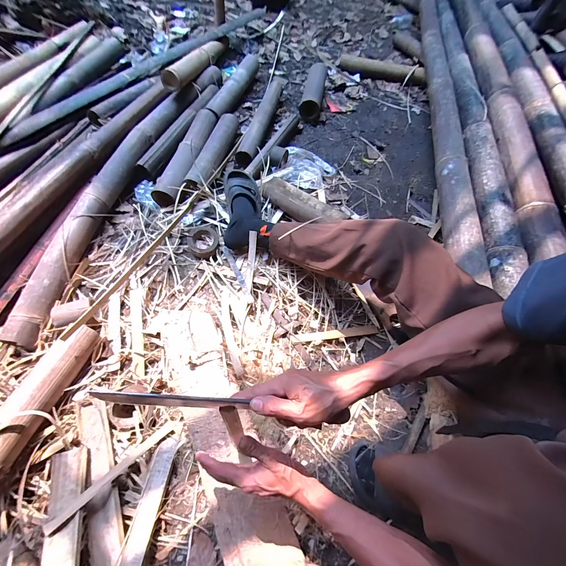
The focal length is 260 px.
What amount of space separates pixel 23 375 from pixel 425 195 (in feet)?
4.132

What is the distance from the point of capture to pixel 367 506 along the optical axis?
20.03 inches

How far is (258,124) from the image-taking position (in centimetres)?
99.8

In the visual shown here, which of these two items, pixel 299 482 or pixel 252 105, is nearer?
pixel 299 482

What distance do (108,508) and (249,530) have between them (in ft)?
0.869

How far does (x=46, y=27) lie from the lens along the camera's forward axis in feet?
3.274

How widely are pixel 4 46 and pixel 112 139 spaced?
0.558 meters

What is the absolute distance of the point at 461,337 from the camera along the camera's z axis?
0.336 m

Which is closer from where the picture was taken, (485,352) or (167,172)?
(485,352)

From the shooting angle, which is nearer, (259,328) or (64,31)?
(259,328)

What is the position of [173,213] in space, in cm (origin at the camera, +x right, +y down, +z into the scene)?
(-33.8, -21.6, 81.6)

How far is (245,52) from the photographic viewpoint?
4.719 feet

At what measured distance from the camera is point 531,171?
0.760 m

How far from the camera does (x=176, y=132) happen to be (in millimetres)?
988

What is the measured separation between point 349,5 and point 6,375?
9.561 ft

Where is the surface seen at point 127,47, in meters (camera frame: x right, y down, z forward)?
(-0.727, -1.101, 1.234)

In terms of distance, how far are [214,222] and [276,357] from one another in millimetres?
471

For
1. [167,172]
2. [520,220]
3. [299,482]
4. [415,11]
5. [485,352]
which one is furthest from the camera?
[415,11]

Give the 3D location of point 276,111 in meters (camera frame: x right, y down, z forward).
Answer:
(-0.028, -0.738, 1.130)

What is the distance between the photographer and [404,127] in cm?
113.6

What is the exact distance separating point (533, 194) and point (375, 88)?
3.219 ft

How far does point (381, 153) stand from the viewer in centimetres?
104.0

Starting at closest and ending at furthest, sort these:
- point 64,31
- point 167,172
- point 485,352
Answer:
point 485,352 → point 167,172 → point 64,31
